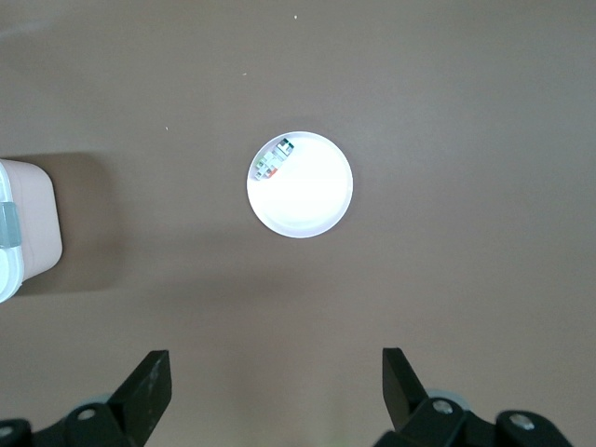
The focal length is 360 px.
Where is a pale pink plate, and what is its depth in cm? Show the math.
Location: (311, 199)
Opposite edges: (246, 184), (352, 184)
Apparent size = 352 - 246 = 106 px
Real size ≈ 18.6 cm
Distance from the camera = focal length · real size / apparent size = 360 · 18.6 / 106 = 63.2 cm
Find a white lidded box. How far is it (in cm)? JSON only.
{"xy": [28, 229], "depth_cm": 55.9}
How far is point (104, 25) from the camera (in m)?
0.62
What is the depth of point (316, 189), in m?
0.64
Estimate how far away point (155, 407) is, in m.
0.14
